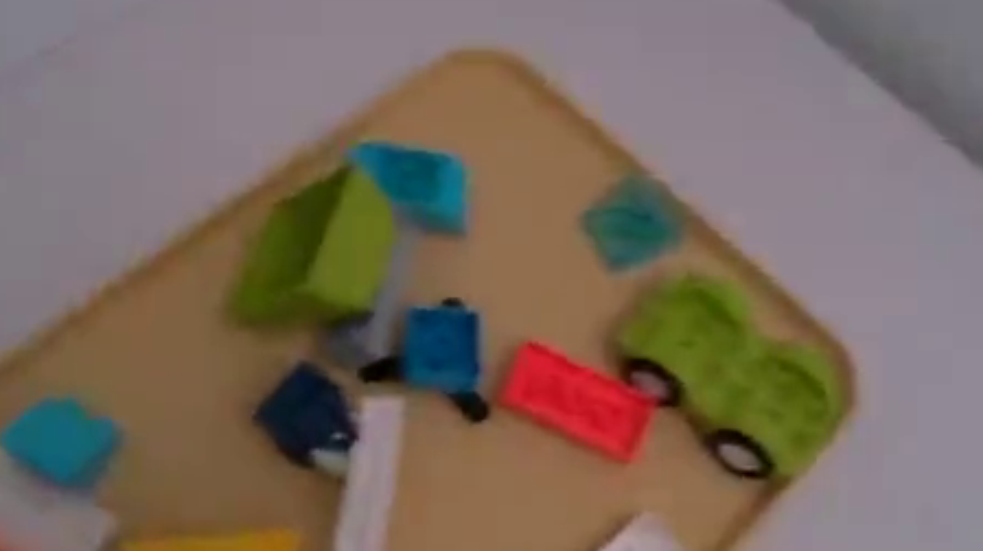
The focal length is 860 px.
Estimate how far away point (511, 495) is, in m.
0.368
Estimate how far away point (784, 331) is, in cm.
41.3
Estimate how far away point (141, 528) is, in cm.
34.6
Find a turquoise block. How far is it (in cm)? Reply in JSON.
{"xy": [412, 182], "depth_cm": 40.0}
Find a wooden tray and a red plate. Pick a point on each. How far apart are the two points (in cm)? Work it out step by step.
Wooden tray: at (480, 101), depth ≈ 45.0 cm
Red plate: at (576, 403), depth ≈ 37.9 cm
Difference across the image ≈ 15.9 cm
Depth difference = 45.0 - 37.9 = 7.1 cm
Total distance = √(difference across the image² + depth difference²) = √(15.9² + 7.1²) = 17.4 cm
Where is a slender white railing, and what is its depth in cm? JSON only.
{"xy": [362, 525], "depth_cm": 31.5}
